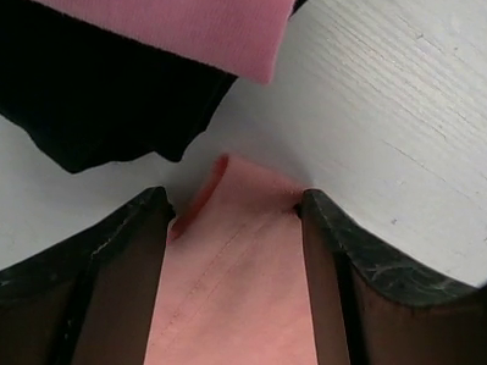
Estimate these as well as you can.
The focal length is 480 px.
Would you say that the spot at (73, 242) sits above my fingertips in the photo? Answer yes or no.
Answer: no
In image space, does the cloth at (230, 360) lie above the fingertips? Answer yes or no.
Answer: no
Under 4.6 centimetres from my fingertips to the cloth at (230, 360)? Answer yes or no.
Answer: no
